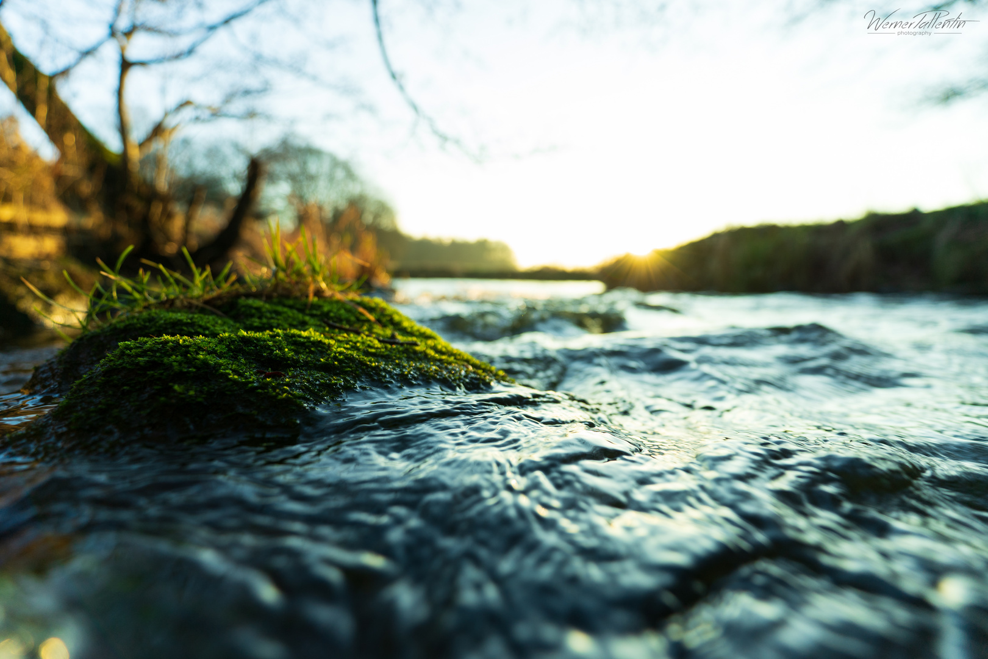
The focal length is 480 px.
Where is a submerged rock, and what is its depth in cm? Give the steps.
Position in the image: (238, 368)
Edge pixels: (25, 388), (499, 373)
Size in the image = √((499 - 25)² + (388 - 373)²) = 474 px
Actual size ≈ 39.2 cm
Depth = focal length × actual size / size in the image = 480 × 39.2 / 474 = 39.7 cm
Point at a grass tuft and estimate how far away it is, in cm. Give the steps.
Position in the image: (205, 287)
Edge pixels: (36, 308), (363, 282)
Size in the image = √((363 - 36)² + (308 - 282)²) = 328 px
Actual size ≈ 37.9 cm
Depth = focal length × actual size / size in the image = 480 × 37.9 / 328 = 55.5 cm
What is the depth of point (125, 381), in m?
0.34
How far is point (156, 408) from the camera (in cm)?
32.8
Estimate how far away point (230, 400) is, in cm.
34.5
